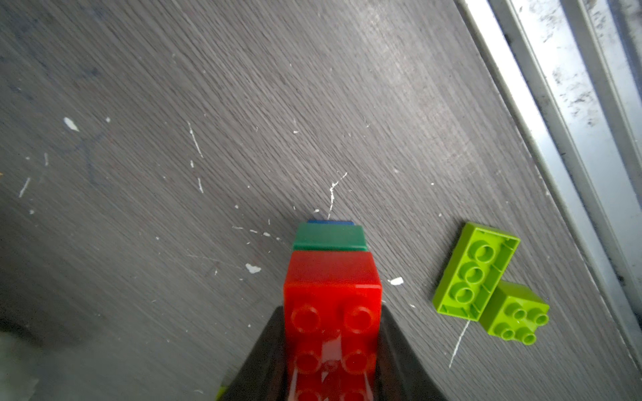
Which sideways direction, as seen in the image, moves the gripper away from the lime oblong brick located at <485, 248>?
left
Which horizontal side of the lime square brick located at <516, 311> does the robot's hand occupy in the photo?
left
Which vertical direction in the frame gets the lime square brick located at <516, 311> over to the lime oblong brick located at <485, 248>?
up
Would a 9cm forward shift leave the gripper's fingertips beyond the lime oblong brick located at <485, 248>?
yep
